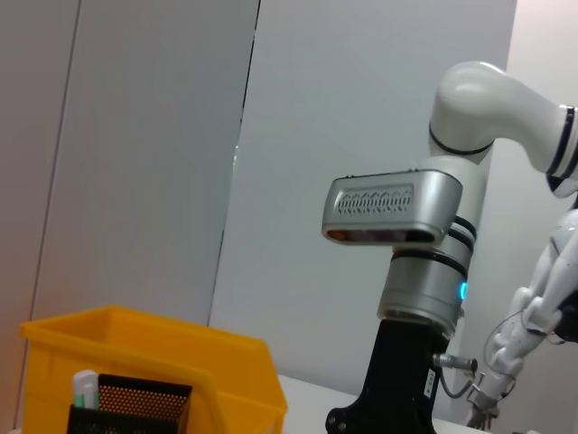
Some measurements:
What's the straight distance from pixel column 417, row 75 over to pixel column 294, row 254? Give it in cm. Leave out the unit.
33.9
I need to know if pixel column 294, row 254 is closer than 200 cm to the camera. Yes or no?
Yes.
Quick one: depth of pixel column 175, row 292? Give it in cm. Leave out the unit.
81.1
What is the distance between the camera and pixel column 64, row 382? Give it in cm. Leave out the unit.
47.5
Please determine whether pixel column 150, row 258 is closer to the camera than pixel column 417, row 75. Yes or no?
Yes.
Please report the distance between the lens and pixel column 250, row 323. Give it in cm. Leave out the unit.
90.9
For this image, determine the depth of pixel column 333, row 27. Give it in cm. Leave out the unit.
89.2
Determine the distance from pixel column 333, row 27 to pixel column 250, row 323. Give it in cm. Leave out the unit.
50.0
